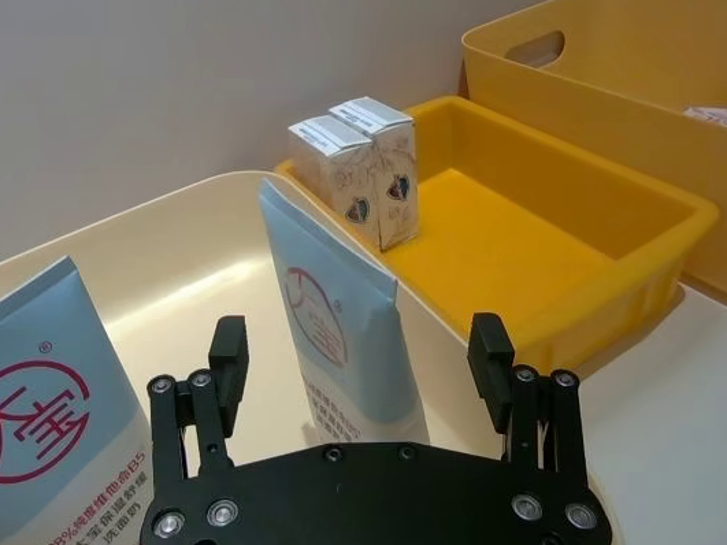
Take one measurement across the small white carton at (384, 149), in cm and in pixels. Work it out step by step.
Actual size ~ 11.1 cm
Opposite edges: (365, 98), (415, 234)
Apparent size = sqrt((415 - 365)**2 + (234 - 98)**2) = 145 px
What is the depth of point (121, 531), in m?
0.197
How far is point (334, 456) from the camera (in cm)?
12.5
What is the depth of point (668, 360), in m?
0.311
